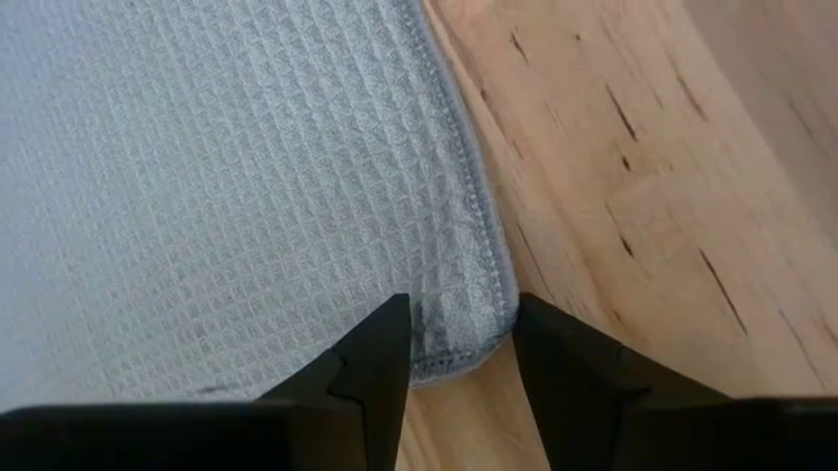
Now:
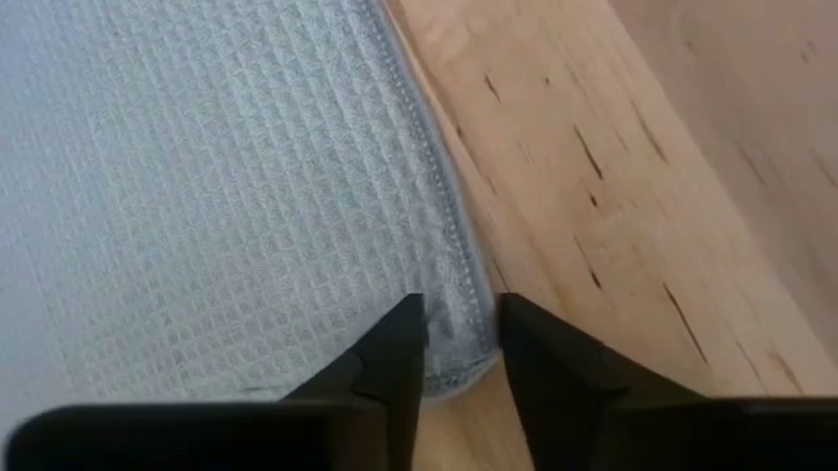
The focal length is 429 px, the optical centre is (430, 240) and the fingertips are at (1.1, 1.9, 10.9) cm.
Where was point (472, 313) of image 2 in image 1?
[491, 286]
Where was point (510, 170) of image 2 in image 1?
[536, 133]
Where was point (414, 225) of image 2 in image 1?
[433, 195]
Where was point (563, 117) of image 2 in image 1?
[594, 75]
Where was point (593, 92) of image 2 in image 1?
[628, 47]
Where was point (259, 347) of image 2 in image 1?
[279, 320]
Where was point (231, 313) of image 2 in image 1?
[250, 286]
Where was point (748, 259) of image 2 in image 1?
[793, 221]
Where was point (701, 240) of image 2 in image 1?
[742, 202]
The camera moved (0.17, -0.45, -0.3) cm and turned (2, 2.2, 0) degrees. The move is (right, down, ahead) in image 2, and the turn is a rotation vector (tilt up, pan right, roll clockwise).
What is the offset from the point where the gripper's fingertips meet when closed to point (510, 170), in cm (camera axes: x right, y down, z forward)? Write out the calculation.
In image 1: (536, 133)
Lens distortion: small
With the camera's turn undone = (536, 133) rotated by (-2, -2.2, 0) degrees = (518, 150)
Parallax in y = 150 − 170 = -20 px
Pixels from centre = 150 − 240 = -90 px
Depth = (focal length × move down − pixels from centre × move ahead) / parallax = (429 × (-0.45) − (-90) × (-0.3)) / (-20) = (-193.05 − 27) / (-20) = -220.05 / (-20) = 11.0 cm
Right of the camera = (x − centre x) × depth / focal length = (510 − 430) × 11.0 / 429 = 2.1 cm
Down from the camera = (y − centre y) × depth / focal length = (170 − 240) × 11.0 / 429 = -1.8 cm
From the fingertips = (right, down, depth) − fingertips = (2.1, -1.8, 11.0) − (1.1, 1.9, 10.9) = (1.0, -3.7, 0.1) cm
Between the fingers? no
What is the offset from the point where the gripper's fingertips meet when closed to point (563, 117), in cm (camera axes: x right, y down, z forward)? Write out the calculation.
In image 1: (594, 75)
Lens distortion: small
With the camera's turn undone = (594, 75) rotated by (-2, -2.2, 0) degrees = (573, 94)
Parallax in y = 94 − 117 = -23 px
Pixels from centre = 94 − 240 = -146 px
Depth = (focal length × move down − pixels from centre × move ahead) / parallax = (429 × (-0.45) − (-146) × (-0.3)) / (-23) = (-193.05 − 43.8) / (-23) = -236.85 / (-23) = 10.3 cm
Right of the camera = (x − centre x) × depth / focal length = (563 − 430) × 10.3 / 429 = 3.2 cm
Down from the camera = (y − centre y) × depth / focal length = (117 − 240) × 10.3 / 429 = -3.0 cm
From the fingertips = (right, down, depth) − fingertips = (3.2, -3.0, 10.3) − (1.1, 1.9, 10.9) = (2.1, -4.9, -0.6) cm
Between the fingers? no
